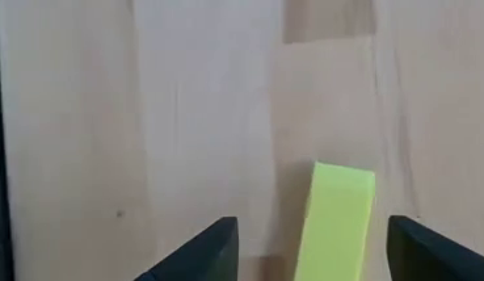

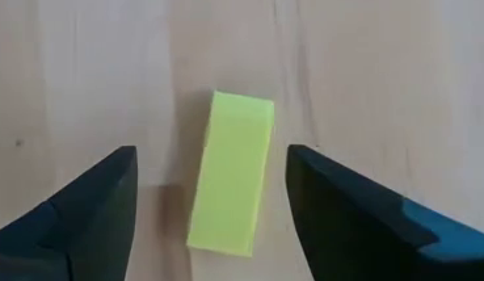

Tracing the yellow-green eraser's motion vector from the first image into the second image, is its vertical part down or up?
Up
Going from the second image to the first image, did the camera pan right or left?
Left
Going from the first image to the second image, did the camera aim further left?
No
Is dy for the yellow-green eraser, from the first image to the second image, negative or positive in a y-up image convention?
Positive
